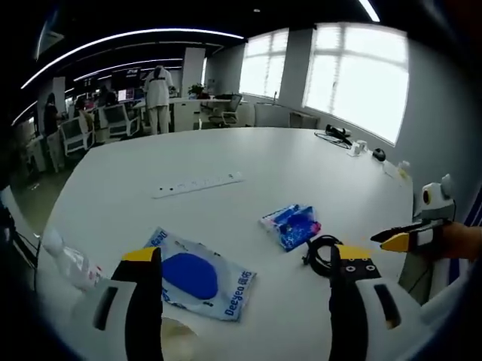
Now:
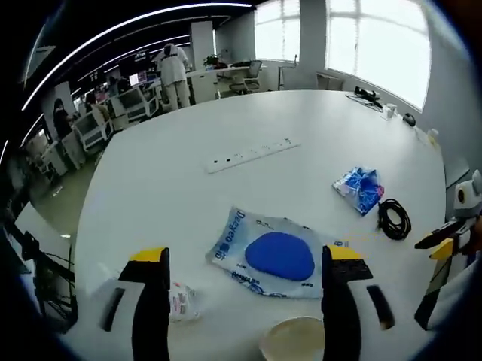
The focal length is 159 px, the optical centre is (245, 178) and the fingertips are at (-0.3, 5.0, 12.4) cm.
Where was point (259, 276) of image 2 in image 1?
[168, 287]
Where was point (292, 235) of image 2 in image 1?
[203, 258]
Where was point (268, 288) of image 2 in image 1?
[174, 298]
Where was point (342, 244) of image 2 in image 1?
[251, 274]
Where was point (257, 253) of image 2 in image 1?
[170, 268]
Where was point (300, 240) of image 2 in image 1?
[209, 264]
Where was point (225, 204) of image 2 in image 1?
[154, 224]
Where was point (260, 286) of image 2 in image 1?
[167, 294]
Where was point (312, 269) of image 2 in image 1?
[215, 292]
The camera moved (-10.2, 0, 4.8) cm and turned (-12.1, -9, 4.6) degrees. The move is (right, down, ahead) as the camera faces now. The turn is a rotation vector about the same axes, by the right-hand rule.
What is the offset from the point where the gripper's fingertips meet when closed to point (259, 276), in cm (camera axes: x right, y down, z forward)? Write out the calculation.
Same point in image 1: (168, 287)
Lens distortion: too large to triangulate
Depth by eye ≈ 20.0 cm
Right of the camera ≈ 2.0 cm
Down from the camera ≈ 14.2 cm
From the fingertips = (right, down, depth) - fingertips = (2.0, 14.2, 20.0) - (-0.3, 5.0, 12.4) = (2.3, 9.2, 7.6) cm
If I closed now, would that point be between the fingertips? no
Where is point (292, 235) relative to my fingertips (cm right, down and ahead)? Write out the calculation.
Same point in image 1: (203, 258)
Lens distortion: too large to triangulate
Depth by eye ≈ 24.2 cm
Right of the camera ≈ 7.7 cm
Down from the camera ≈ 9.2 cm
From the fingertips = (right, down, depth) - fingertips = (7.7, 9.2, 24.2) - (-0.3, 5.0, 12.4) = (8.0, 4.2, 11.8) cm
If I closed now, would that point be between the fingertips? no
